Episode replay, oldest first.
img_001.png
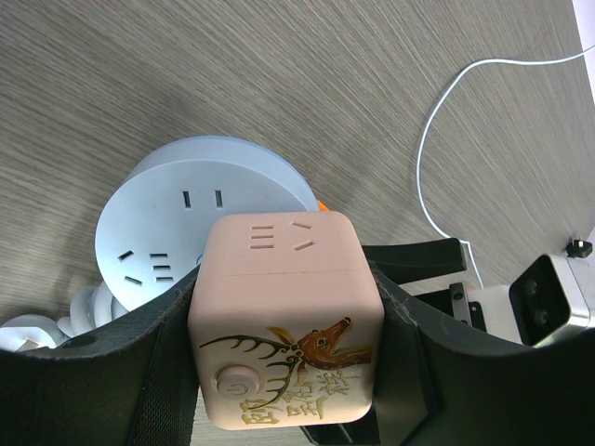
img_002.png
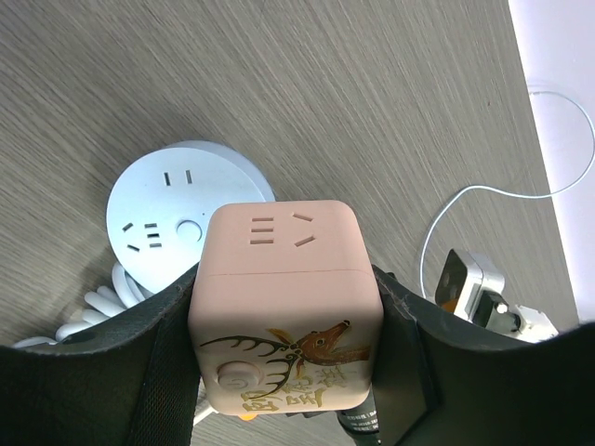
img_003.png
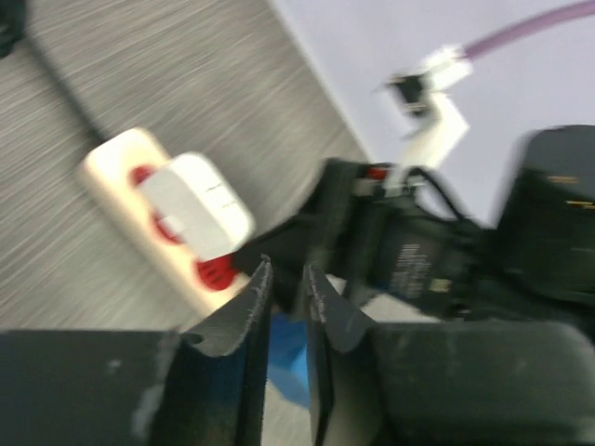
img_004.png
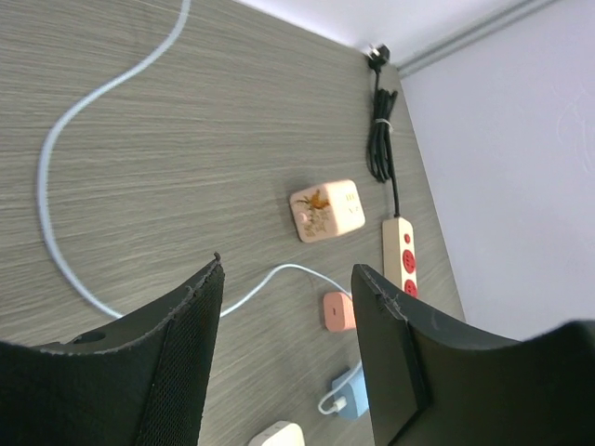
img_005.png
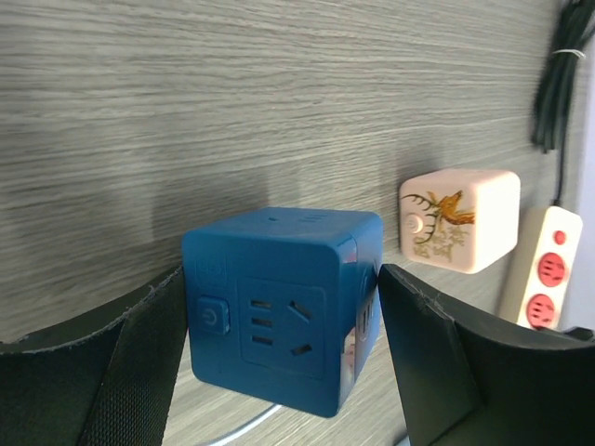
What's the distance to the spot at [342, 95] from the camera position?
About 20.4 centimeters.
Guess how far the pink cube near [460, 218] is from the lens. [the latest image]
About 21.6 centimeters.
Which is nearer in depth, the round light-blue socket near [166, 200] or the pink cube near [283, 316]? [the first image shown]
The pink cube.
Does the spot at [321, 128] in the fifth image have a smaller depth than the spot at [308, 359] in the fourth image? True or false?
True.
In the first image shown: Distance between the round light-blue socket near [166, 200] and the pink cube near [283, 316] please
About 7.3 centimeters.
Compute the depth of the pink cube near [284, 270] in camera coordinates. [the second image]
About 10.9 centimeters.
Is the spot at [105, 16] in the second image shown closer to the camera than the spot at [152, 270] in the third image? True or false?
True.
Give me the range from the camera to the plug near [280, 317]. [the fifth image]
About 11.4 centimeters.
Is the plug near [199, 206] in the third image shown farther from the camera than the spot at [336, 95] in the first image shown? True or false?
False.
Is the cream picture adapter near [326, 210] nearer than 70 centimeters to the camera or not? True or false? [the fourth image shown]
True.
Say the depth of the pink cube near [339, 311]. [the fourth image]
About 40.4 centimeters.
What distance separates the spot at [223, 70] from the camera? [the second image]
About 25.5 centimeters.
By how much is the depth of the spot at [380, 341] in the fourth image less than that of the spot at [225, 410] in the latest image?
7.9 centimeters.
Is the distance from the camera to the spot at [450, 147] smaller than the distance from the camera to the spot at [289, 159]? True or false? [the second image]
False.
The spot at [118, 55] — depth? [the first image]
About 19.1 centimeters.
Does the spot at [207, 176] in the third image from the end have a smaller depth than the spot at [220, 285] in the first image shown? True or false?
False.
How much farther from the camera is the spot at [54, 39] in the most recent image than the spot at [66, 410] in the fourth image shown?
6.9 centimeters.
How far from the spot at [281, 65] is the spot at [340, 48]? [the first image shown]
About 5.3 centimeters.
